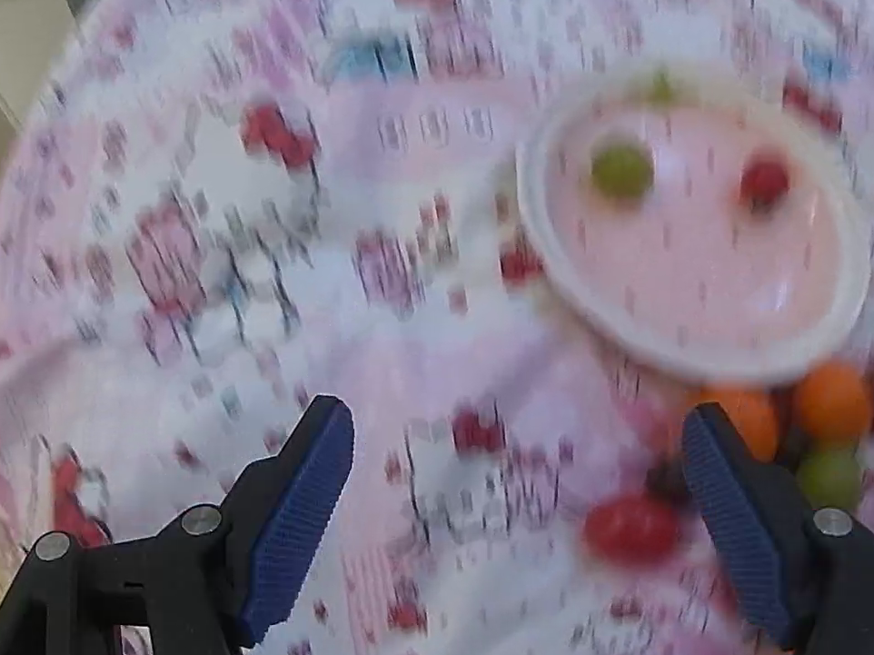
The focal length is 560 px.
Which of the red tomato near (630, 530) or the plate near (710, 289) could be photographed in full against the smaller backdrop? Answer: The red tomato
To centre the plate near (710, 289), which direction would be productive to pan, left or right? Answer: Right
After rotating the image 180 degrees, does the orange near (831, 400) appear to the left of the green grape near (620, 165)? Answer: Yes
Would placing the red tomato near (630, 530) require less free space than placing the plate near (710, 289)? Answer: Yes
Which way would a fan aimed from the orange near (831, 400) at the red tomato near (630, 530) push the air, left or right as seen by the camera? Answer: Left
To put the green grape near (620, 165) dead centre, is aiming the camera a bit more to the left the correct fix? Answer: No
